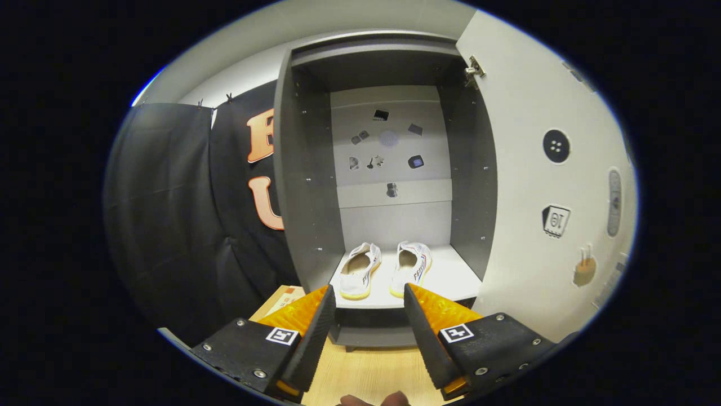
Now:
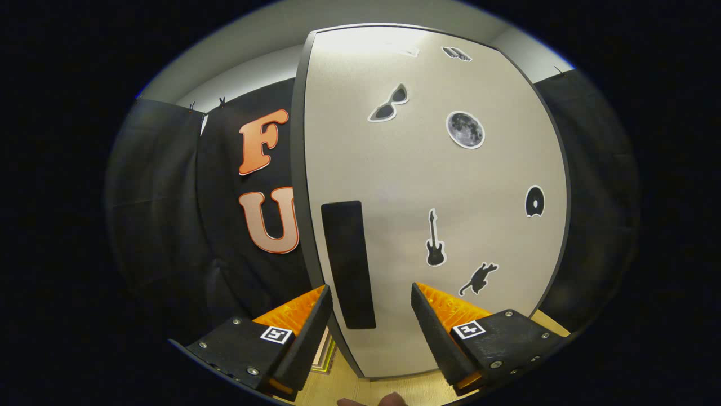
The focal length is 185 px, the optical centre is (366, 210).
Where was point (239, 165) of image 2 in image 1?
[248, 154]
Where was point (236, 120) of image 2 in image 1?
[243, 114]
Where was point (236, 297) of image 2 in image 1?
[244, 272]
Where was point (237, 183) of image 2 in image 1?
[247, 169]
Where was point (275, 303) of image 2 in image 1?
[279, 278]
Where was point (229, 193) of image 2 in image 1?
[240, 178]
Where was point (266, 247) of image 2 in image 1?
[272, 225]
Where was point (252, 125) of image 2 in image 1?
[258, 118]
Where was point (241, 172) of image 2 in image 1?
[249, 160]
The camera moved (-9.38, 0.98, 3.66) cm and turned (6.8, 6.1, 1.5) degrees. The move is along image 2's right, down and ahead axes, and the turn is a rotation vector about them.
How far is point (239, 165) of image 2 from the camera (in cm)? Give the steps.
In image 1: (248, 154)
Lens distortion: too large to triangulate
Estimated depth ≈ 62.1 cm
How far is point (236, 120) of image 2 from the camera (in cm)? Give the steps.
In image 1: (243, 114)
Lens distortion: too large to triangulate
Estimated depth ≈ 62.0 cm
